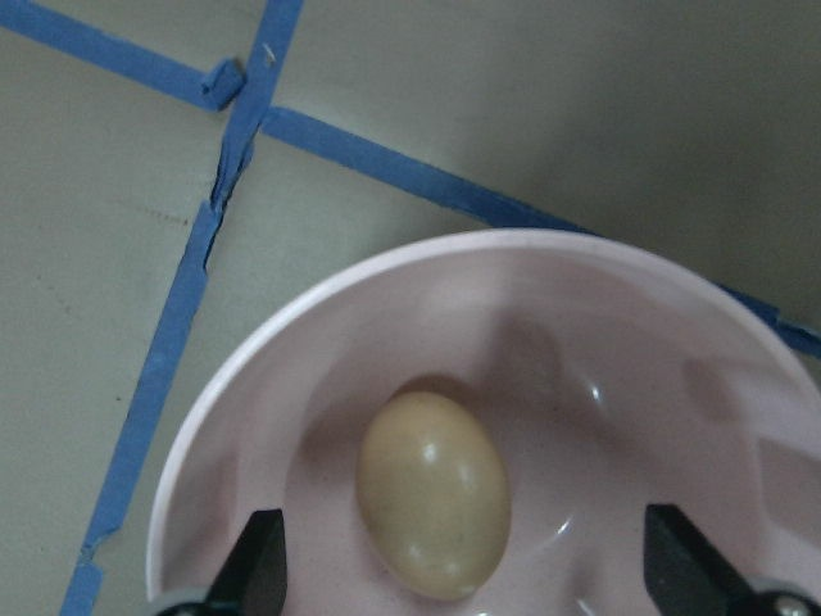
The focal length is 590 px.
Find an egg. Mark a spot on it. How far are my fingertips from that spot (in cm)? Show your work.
Where the fingertips would meet: pixel (459, 523), depth ≈ 16.0 cm
Egg: pixel (431, 478), depth ≈ 15.7 cm
Forward = object depth − fingertip depth = 15.7 − 16.0 = -0.3 cm
Right of the fingertips ≈ -0.8 cm
Down from the fingertips ≈ -1.3 cm
Total distance = √(forward² + right² + down²) = √((-0.3)² + (-0.8)² + (-1.3)²) = 1.6 cm
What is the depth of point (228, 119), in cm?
17.5
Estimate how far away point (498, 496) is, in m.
0.161
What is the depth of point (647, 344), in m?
0.153
